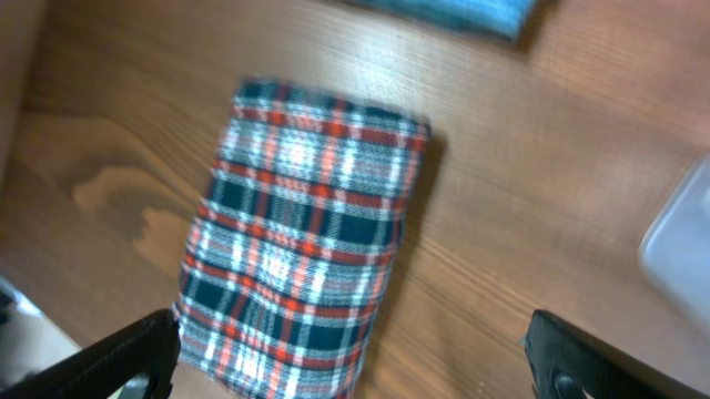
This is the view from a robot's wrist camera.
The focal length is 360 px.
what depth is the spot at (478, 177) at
~24.1 cm
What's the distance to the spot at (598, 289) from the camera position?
~21.9 cm
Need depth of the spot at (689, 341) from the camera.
~20.4 cm
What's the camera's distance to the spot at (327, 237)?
~21.5 cm
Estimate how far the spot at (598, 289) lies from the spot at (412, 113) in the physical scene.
~16.3 cm
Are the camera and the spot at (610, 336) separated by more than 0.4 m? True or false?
false
